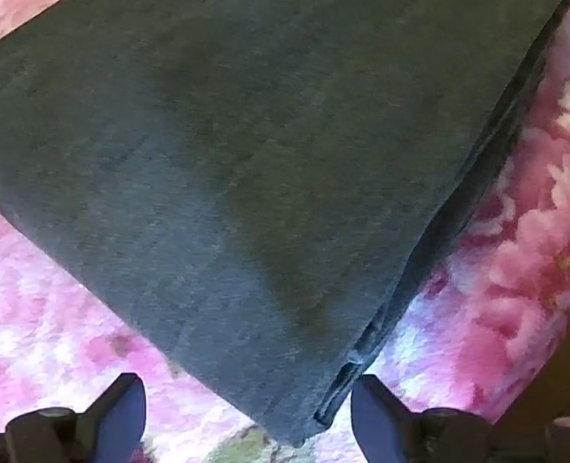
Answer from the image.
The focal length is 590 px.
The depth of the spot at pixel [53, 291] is 0.26 metres.
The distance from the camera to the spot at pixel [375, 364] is 0.23 metres.
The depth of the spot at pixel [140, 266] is 0.21 metres.
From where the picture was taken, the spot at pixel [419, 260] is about 0.22 metres away.
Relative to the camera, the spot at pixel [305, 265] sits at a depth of 0.20 metres.
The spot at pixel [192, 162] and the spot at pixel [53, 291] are 0.10 metres apart.
